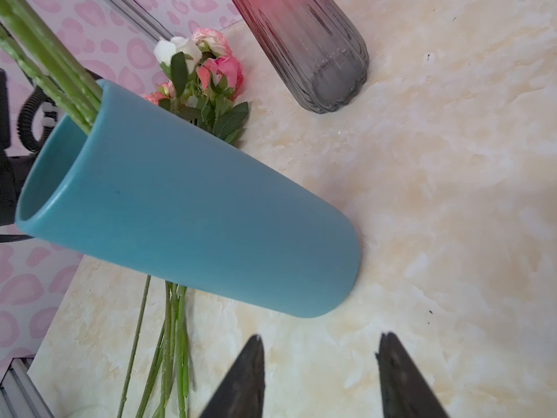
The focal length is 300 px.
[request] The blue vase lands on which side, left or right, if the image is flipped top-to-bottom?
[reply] left
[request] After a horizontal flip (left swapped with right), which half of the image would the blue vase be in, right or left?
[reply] right
